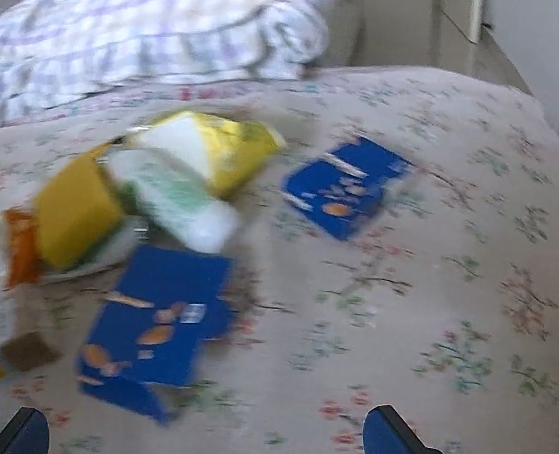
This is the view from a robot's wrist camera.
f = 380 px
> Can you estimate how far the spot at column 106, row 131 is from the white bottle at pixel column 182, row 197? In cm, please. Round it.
About 23cm
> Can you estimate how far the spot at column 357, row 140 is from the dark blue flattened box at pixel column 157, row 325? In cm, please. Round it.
About 22cm
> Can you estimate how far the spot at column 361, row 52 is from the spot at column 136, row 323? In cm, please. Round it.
About 164cm
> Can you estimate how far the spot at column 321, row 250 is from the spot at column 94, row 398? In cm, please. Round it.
About 17cm
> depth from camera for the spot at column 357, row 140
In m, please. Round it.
About 0.31m
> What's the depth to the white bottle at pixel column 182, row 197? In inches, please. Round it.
About 10in
